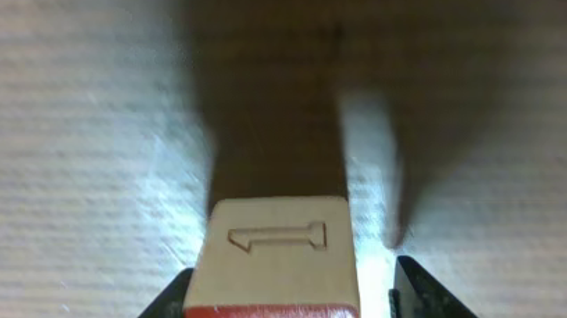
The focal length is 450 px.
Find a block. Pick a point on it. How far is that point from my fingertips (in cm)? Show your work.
Where the fingertips would meet: pixel (286, 303), depth: about 9.5 cm
Block: pixel (271, 302), depth: about 7.9 cm
Ahead = object depth - fingertip depth = 7.9 - 9.5 = -1.6 cm
Right of the fingertips: about -0.3 cm
Down from the fingertips: about -0.6 cm
Distance = sqrt(ahead^2 + right^2 + down^2) = sqrt((-1.6)^2 + (-0.3)^2 + (-0.6)^2) = 1.7 cm
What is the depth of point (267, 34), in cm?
8.3
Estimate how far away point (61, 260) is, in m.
0.111
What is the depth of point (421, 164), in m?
0.093
